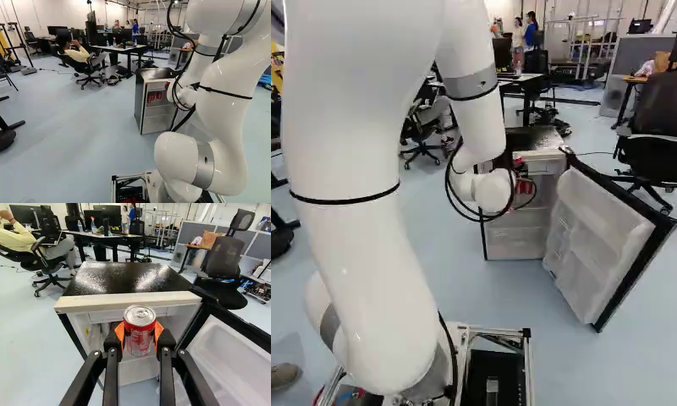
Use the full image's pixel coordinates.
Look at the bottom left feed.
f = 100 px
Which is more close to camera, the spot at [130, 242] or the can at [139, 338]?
The can at [139, 338].
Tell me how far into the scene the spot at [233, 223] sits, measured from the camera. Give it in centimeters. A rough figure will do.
102 cm.
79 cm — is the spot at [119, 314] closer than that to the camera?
Yes.
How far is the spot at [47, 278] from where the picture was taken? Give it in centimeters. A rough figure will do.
171 cm.
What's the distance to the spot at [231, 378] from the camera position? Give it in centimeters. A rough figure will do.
28 cm.
